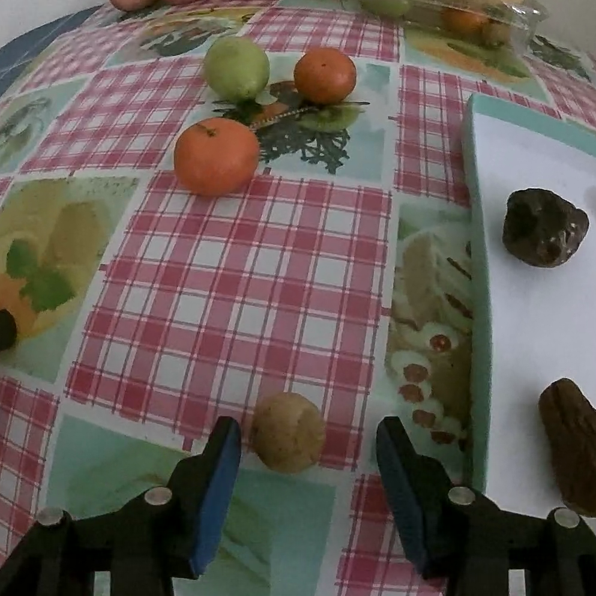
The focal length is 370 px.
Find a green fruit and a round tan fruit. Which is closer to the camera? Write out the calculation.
Green fruit: pixel (236, 67), depth ≈ 16.5 cm
Round tan fruit: pixel (287, 431), depth ≈ 10.4 cm
Depths: 10.4 < 16.5
Closer to the camera: round tan fruit
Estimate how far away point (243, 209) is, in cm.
16.2
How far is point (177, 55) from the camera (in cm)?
21.8
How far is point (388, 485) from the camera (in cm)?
10.1
